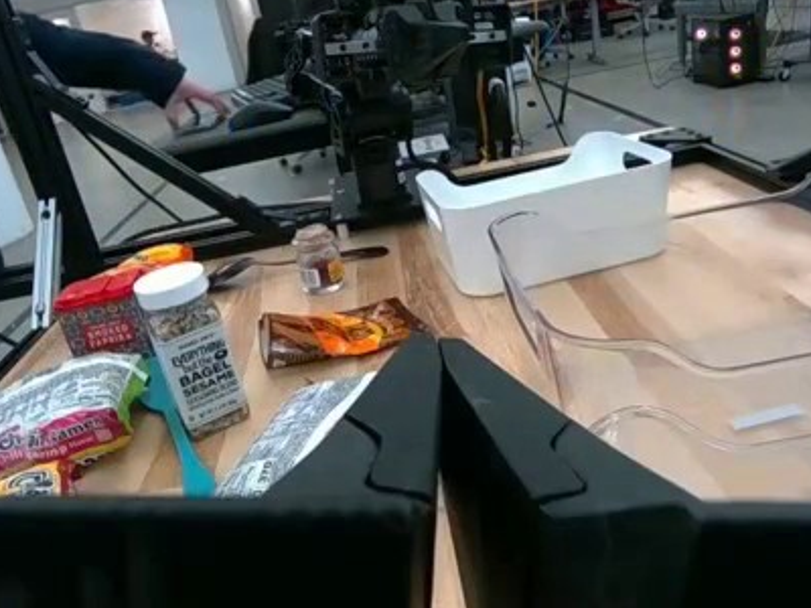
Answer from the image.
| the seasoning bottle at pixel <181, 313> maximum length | 115mm |
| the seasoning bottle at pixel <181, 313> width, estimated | 44mm |
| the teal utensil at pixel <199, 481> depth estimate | 391mm |
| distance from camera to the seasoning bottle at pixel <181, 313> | 408mm |
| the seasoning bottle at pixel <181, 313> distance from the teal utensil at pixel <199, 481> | 102mm |
